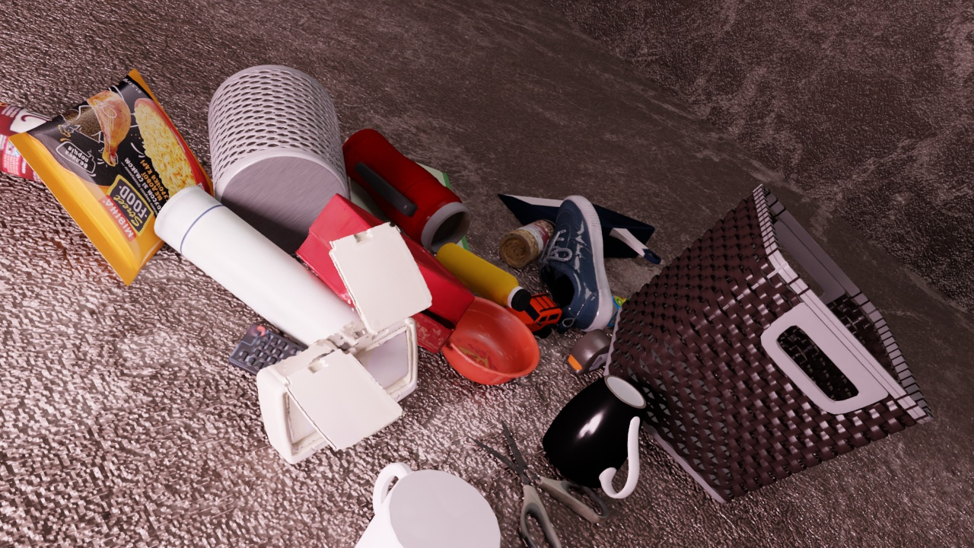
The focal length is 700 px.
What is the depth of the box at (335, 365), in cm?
55.8
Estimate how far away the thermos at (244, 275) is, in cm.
70.6
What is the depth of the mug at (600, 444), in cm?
72.7
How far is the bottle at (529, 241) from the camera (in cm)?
107.1
